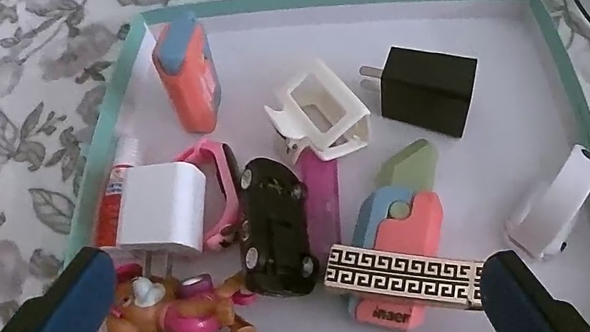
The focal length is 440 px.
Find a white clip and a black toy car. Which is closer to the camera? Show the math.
White clip: at (320, 116), depth ≈ 23.8 cm
Black toy car: at (279, 265), depth ≈ 19.0 cm
Comparison: 19.0 < 23.8
Answer: black toy car
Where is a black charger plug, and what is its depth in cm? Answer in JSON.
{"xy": [427, 87], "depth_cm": 22.6}
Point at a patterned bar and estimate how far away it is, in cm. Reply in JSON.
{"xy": [435, 281], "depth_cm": 17.6}
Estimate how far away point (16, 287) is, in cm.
23.2
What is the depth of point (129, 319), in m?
0.18
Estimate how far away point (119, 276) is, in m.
0.20
